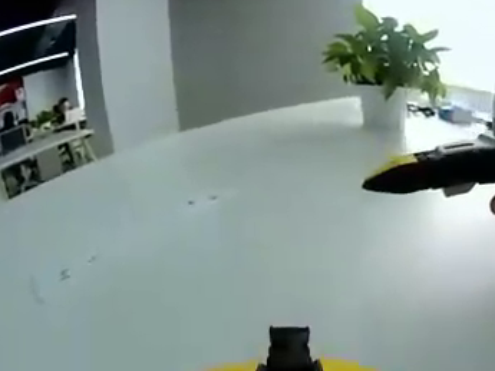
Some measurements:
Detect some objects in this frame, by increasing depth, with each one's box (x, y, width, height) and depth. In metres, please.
- green potted plant: [324, 4, 124, 126], 0.679 m
- green potted plant: [30, 109, 27, 21], 2.838 m

